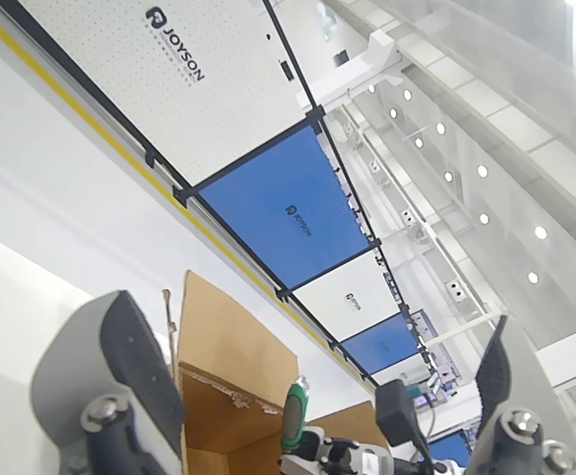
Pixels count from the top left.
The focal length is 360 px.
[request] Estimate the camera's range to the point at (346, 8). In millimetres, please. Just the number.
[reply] 8111
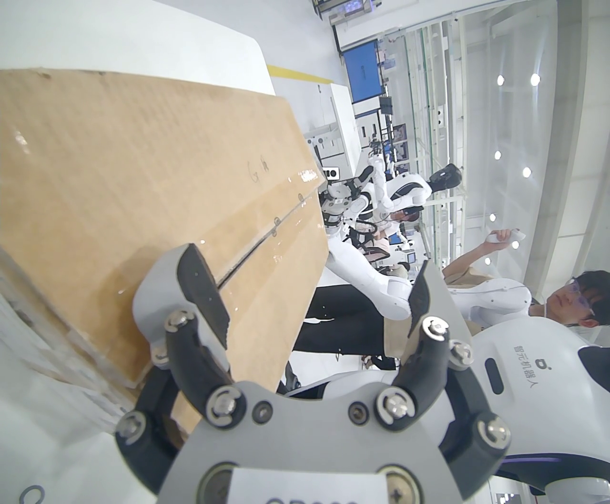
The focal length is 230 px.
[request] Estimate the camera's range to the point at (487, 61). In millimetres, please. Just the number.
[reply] 4416
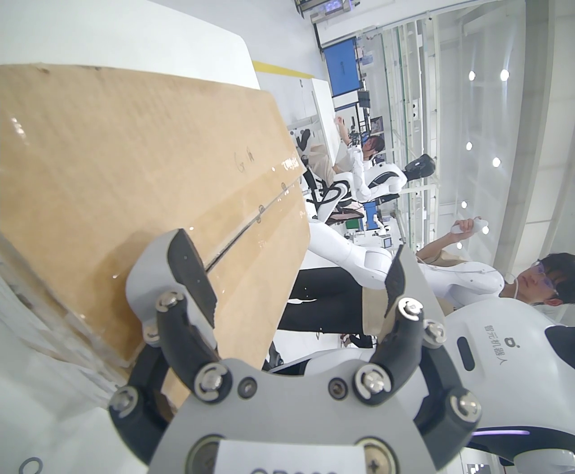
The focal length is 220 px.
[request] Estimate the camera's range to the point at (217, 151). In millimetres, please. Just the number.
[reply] 165
